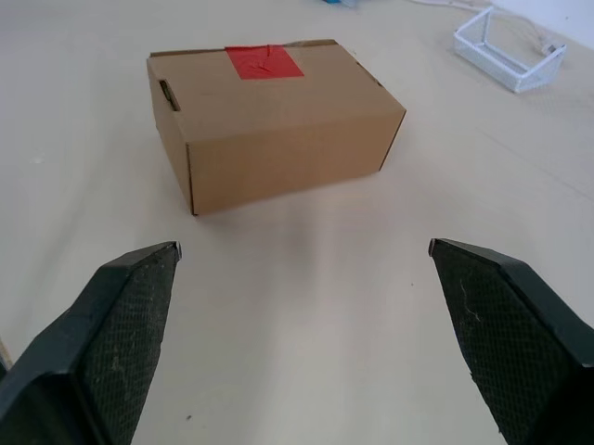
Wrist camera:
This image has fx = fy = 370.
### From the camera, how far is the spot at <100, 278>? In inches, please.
2.8 inches.

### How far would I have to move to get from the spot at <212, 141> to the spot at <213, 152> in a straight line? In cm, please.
0.7 centimetres.

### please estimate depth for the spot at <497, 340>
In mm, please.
71 millimetres.

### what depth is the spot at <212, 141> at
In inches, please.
7.6 inches.

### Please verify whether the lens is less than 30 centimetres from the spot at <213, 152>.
Yes.

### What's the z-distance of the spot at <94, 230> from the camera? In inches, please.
8.5 inches.

